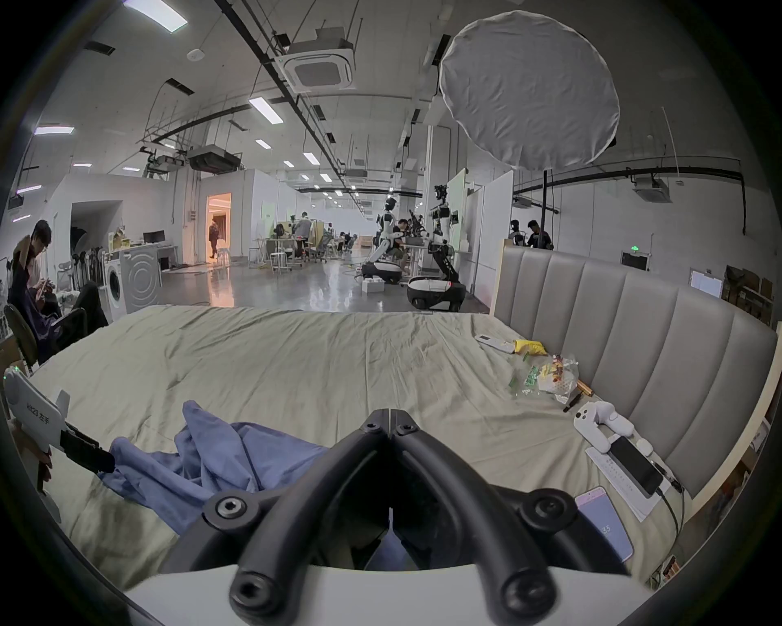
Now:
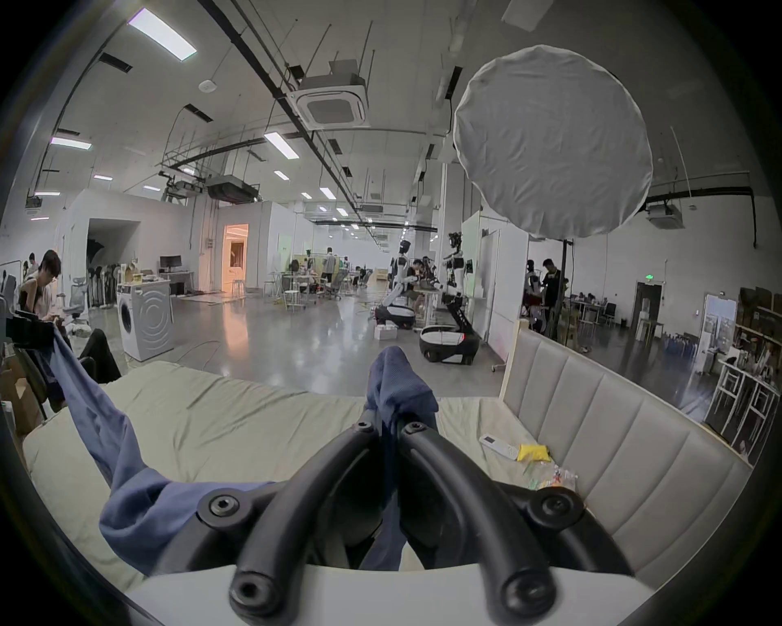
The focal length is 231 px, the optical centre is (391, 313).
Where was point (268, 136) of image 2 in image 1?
[252, 101]
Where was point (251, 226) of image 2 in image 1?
[234, 196]
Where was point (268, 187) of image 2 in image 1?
[250, 157]
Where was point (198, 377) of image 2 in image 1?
[190, 310]
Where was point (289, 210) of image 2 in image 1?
[272, 177]
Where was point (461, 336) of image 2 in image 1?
[448, 284]
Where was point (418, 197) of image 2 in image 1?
[403, 161]
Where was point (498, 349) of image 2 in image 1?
[484, 299]
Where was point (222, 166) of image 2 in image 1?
[204, 137]
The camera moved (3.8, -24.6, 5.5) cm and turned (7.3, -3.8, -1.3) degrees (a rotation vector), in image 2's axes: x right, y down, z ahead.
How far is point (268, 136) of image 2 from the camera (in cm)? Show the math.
In image 1: (252, 101)
Lens distortion: too large to triangulate
Depth by eye ≈ 296.5 cm
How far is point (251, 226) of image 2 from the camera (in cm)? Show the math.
In image 1: (234, 196)
Lens distortion: too large to triangulate
Depth by eye ≈ 595.6 cm
